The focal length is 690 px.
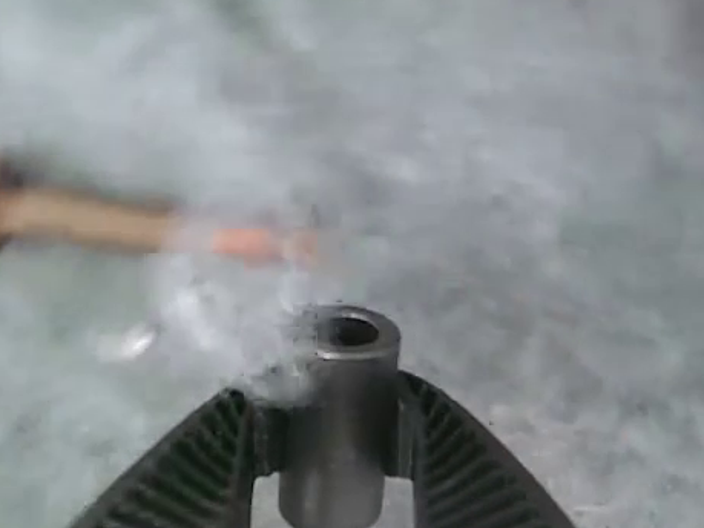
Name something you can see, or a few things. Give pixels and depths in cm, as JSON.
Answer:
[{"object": "sleeve", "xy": [333, 447], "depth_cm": 11.3}]

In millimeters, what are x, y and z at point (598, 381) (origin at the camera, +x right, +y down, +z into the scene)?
(59, 28, 162)

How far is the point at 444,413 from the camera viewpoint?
0.12 meters

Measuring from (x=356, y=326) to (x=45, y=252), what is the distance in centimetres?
7.4

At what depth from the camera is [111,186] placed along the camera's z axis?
149 mm

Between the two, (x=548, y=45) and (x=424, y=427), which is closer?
(x=424, y=427)

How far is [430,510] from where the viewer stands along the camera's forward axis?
94mm

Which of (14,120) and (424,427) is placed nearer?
(424,427)

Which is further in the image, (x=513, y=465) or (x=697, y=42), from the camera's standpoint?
(x=697, y=42)

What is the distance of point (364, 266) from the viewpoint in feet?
0.51

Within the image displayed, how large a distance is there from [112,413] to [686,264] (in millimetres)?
136

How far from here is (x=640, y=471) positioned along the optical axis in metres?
0.17

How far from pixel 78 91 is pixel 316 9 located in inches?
2.01

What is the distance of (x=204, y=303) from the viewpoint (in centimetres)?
15.5

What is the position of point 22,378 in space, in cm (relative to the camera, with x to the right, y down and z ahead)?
(-7.3, 2.6, 15.7)

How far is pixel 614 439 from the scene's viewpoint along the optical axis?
0.17 m

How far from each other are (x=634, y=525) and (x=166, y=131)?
0.481 ft

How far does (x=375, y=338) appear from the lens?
119 mm
